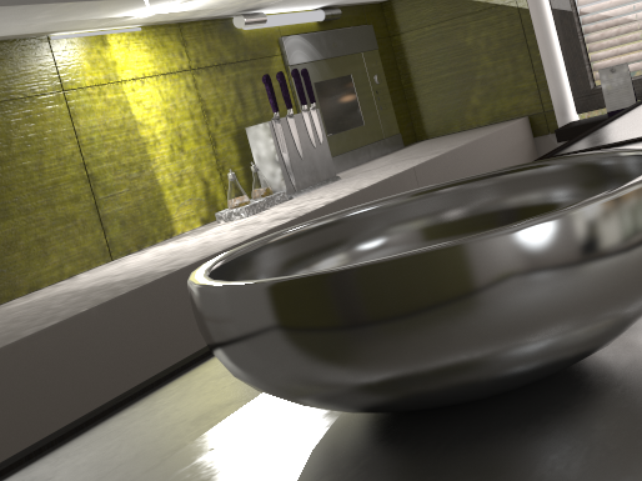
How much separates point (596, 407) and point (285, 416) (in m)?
0.22

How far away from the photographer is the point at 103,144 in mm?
2690

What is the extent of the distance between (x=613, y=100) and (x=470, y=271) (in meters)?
3.46

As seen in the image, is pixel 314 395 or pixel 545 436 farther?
pixel 314 395

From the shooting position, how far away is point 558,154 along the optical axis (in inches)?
73.8

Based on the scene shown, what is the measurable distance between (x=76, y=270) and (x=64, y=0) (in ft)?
2.17

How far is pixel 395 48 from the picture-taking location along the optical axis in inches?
164

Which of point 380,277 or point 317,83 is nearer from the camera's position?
point 380,277

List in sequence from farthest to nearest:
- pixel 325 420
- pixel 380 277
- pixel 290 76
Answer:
pixel 290 76, pixel 325 420, pixel 380 277

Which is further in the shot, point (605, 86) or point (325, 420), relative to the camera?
point (605, 86)

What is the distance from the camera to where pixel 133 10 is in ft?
8.31

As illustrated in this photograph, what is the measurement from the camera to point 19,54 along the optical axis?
250 centimetres

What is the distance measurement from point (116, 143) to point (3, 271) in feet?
1.66

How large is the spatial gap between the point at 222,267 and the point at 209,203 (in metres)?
2.31

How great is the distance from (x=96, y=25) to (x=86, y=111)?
205 mm

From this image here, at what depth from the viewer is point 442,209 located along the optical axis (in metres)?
0.83

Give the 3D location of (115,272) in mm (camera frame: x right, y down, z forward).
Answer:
(-430, 67, 2362)

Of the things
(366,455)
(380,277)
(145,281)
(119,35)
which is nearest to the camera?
(380,277)

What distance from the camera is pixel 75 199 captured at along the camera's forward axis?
258 cm

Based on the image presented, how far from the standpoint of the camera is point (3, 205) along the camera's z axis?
2389 millimetres

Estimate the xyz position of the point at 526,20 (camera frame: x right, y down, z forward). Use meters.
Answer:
(0.74, -0.79, 3.90)

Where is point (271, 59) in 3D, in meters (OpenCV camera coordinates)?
(-0.15, -0.56, 3.41)

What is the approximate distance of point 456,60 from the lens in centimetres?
406
